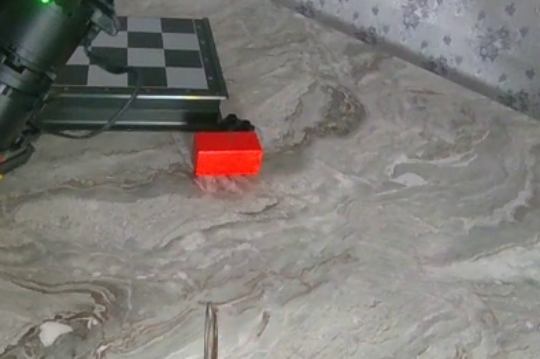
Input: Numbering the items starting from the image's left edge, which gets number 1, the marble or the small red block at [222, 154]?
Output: the small red block
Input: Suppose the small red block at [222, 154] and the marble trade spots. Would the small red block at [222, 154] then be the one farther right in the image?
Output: yes
